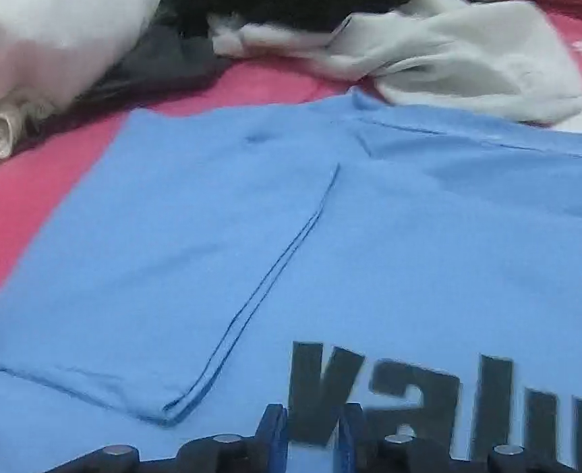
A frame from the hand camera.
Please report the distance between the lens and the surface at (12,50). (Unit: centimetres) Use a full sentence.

The surface at (12,50) appears at a camera distance of 31.5 centimetres.

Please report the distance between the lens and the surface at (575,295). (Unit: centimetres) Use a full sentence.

The surface at (575,295) appears at a camera distance of 23.5 centimetres.

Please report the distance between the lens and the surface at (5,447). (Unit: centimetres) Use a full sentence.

The surface at (5,447) appears at a camera distance of 18.9 centimetres.

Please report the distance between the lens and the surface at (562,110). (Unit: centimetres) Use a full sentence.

The surface at (562,110) appears at a camera distance of 35.7 centimetres.

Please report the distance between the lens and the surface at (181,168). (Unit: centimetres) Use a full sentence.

The surface at (181,168) appears at a camera distance of 33.3 centimetres.

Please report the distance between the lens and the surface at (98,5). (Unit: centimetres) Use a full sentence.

The surface at (98,5) appears at a camera distance of 35.2 centimetres.

